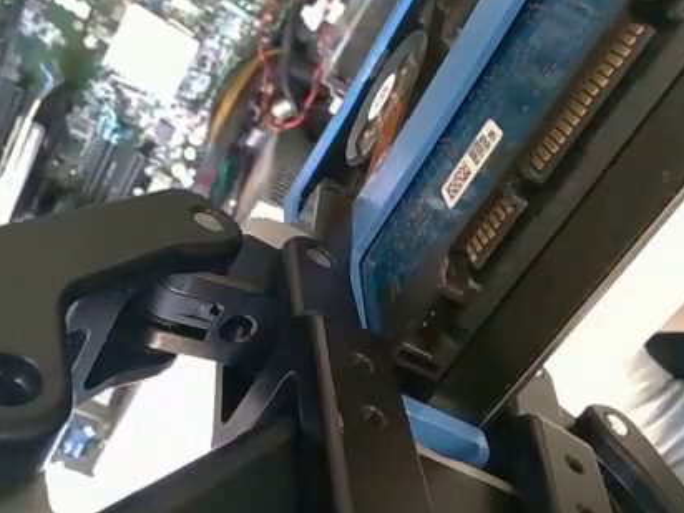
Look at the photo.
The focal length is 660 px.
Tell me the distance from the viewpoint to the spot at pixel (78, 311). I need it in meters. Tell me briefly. 0.087 m from the camera.
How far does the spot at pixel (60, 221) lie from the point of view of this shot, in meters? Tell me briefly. Depth: 0.089 m.
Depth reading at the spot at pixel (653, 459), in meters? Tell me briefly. 0.109 m or so.
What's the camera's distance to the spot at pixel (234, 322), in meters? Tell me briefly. Approximately 0.107 m.
